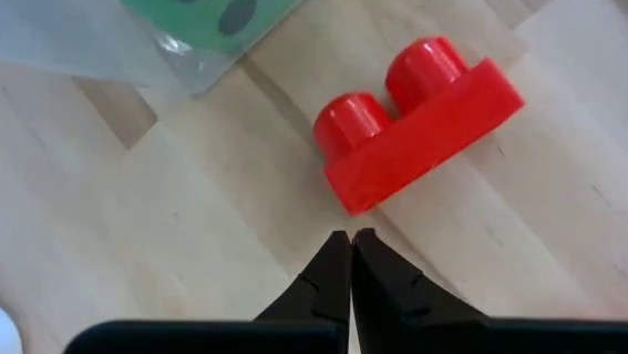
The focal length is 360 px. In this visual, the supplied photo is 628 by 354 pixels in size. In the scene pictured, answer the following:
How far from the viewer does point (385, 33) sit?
145 millimetres

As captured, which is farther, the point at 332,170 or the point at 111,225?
the point at 111,225

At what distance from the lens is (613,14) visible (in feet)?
0.42

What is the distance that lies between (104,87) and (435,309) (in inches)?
6.87

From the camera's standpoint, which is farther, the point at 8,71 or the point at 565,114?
the point at 8,71

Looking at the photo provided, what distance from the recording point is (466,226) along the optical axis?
142 mm

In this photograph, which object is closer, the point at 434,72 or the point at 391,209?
the point at 434,72

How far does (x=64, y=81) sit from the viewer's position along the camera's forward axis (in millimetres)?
173

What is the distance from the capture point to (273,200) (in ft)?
0.51

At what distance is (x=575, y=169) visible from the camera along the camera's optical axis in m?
0.13

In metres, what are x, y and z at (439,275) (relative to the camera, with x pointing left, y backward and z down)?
(-0.051, -0.145, 0.040)

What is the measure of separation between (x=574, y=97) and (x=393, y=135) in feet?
0.25

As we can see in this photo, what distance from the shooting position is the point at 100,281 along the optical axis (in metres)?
0.17

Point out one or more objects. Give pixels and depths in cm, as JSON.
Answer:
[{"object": "red two-stud brick", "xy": [415, 118], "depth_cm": 11.4}]

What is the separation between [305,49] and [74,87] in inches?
4.51

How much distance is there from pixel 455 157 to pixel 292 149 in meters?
0.07

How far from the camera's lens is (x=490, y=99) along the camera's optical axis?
0.11 metres

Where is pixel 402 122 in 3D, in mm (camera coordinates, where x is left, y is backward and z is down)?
(-28, -115, -17)
